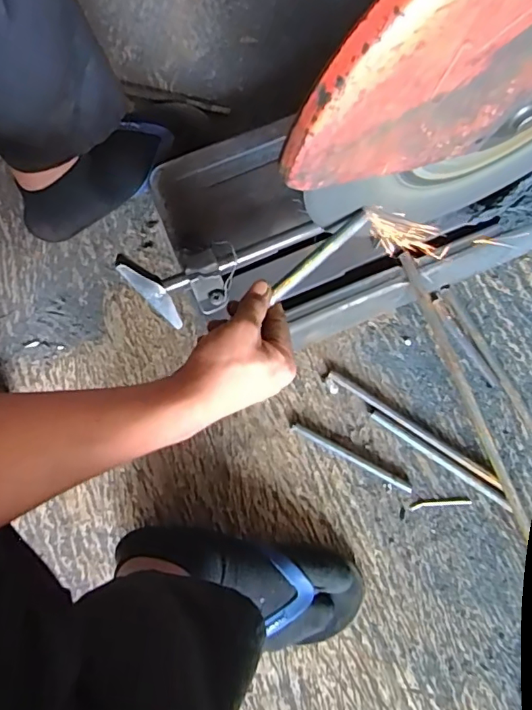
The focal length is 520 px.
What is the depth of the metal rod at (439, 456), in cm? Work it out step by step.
Edges: (370, 412), (510, 507)
Real span ≈ 19.7 cm
Span in pixels = √((510 - 370)² + (507 - 412)²) = 169 px
Depth = focal length · real span / span in pixels = 520 · 19.7 / 169 = 60.6 cm
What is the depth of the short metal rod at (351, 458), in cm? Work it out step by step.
Edges: (291, 425), (412, 491)
Real span ≈ 15.9 cm
Span in pixels = √((412 - 291)² + (491 - 425)²) = 138 px
Depth = focal length · real span / span in pixels = 520 · 15.9 / 138 = 59.9 cm
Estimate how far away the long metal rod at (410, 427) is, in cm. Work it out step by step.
Edges: (328, 373), (500, 483)
Real span ≈ 24.1 cm
Span in pixels = √((500 - 328)² + (483 - 373)²) = 204 px
Depth = focal length · real span / span in pixels = 520 · 24.1 / 204 = 61.4 cm
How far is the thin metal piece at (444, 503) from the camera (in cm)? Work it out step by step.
Edges: (408, 507), (471, 500)
Real span ≈ 7.3 cm
Span in pixels = √((471 - 408)² + (507 - 500)²) = 63 px
Depth = focal length · real span / span in pixels = 520 · 7.3 / 63 = 60.3 cm
